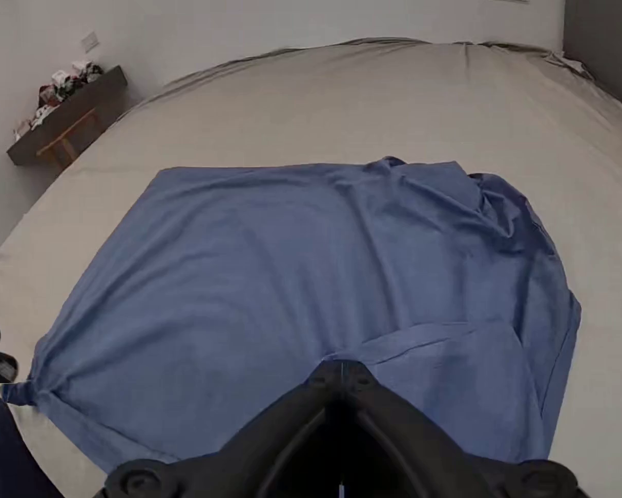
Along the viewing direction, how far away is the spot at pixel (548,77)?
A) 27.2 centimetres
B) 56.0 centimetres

B

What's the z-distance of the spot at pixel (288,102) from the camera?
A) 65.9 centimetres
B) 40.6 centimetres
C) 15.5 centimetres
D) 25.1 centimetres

A

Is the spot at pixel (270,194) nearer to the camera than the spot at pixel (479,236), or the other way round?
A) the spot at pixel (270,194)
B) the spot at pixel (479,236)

B

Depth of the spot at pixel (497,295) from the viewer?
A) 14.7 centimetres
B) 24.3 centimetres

B

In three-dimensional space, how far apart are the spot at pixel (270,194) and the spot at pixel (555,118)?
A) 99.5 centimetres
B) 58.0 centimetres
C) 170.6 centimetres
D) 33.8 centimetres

B

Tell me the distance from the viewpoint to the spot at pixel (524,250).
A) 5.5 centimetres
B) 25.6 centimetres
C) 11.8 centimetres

B

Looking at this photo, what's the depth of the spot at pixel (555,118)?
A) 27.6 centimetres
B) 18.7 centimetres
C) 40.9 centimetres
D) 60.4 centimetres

C

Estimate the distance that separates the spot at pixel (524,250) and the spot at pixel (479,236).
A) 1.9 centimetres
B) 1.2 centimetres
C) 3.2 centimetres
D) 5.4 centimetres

D

